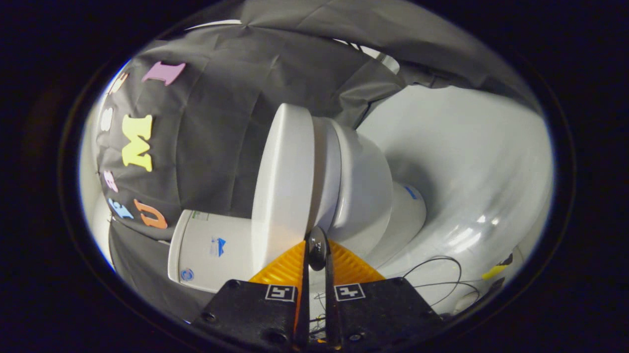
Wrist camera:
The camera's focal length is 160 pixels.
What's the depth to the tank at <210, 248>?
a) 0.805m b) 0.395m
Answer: b
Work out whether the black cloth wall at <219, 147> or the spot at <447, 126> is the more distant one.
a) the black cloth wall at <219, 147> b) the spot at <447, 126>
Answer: a
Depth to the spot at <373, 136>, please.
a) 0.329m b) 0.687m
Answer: b
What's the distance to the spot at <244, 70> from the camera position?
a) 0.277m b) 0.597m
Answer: b
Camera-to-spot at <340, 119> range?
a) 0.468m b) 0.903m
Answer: b
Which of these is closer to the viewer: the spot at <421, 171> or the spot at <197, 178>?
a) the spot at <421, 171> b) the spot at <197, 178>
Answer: a
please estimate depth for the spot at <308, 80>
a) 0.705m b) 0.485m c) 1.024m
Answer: a
